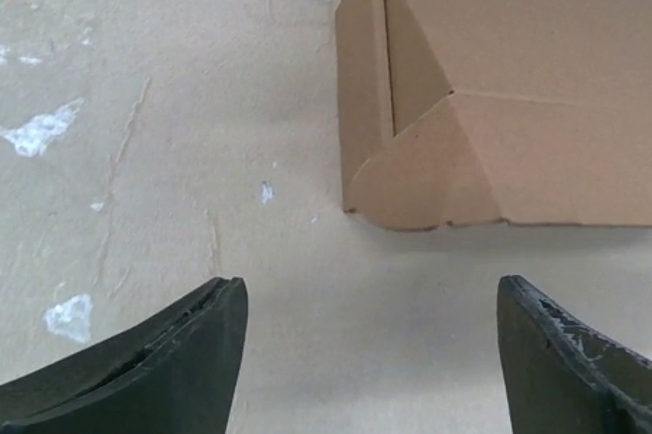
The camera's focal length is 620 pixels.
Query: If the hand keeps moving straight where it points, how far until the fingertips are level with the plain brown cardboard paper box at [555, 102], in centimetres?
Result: 6.2 cm
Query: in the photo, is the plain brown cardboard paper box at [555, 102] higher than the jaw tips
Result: yes
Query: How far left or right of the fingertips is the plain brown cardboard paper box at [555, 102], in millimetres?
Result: right: 54 mm
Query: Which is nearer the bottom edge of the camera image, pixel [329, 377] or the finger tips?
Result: pixel [329, 377]
